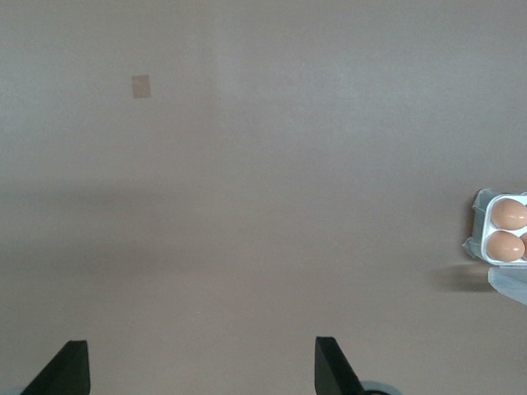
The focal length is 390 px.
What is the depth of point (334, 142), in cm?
52.9
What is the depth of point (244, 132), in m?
0.525
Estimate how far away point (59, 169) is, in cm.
53.0
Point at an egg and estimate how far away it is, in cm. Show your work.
Position in the image: (509, 214)
Edges: (510, 199), (510, 229)
Apparent size = 229 − 199 = 30 px
Actual size ≈ 4.0 cm
Distance = focal length × actual size ÷ apparent size = 390 × 4.0 ÷ 30 = 52.0 cm
